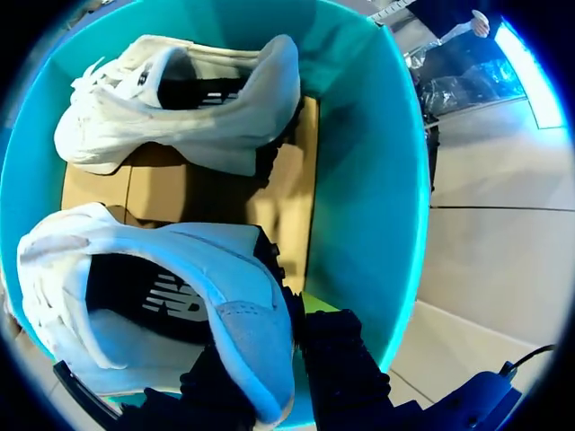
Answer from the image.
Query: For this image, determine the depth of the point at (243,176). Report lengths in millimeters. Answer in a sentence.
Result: The z-distance from the camera to the point at (243,176) is 188mm.
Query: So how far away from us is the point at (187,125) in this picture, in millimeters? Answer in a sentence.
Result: The estimated depth of the point at (187,125) from the camera is 94mm.
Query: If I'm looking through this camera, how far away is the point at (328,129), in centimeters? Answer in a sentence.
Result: The point at (328,129) sits 18.1cm from the camera.
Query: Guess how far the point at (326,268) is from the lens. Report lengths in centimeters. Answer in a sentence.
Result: The distance from the camera to the point at (326,268) is 16.5cm.
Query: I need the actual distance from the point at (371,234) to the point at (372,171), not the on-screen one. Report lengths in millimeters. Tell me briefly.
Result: Straight-line distance, the point at (371,234) to the point at (372,171): 42mm.
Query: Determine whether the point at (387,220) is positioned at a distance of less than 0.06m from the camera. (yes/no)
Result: No
